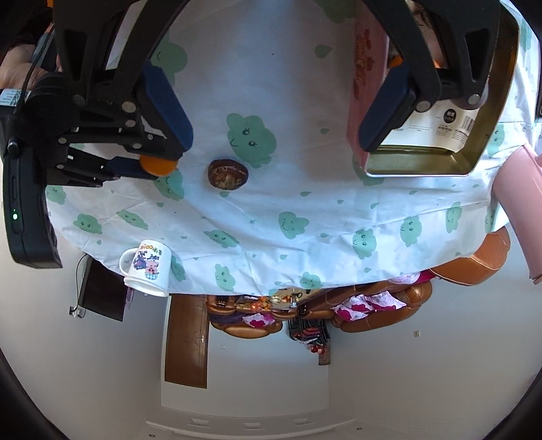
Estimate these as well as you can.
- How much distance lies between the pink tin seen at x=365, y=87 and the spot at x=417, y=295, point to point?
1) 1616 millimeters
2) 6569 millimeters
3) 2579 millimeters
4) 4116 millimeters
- 3) 2579 millimeters
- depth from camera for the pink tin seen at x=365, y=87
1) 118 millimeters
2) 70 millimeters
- 1) 118 millimeters
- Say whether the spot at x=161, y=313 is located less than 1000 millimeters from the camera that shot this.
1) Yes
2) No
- 2) No
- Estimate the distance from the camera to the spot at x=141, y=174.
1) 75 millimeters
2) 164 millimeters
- 2) 164 millimeters
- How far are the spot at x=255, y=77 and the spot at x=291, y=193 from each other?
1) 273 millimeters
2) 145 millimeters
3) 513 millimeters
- 2) 145 millimeters
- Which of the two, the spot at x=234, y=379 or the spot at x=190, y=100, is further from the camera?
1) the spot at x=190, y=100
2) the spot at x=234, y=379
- 2) the spot at x=234, y=379
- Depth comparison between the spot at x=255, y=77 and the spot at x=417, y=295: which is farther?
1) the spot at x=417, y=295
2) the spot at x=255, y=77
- 1) the spot at x=417, y=295
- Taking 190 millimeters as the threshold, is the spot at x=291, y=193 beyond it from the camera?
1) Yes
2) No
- 1) Yes
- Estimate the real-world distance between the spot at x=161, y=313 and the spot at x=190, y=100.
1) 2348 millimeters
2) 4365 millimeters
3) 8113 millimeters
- 2) 4365 millimeters
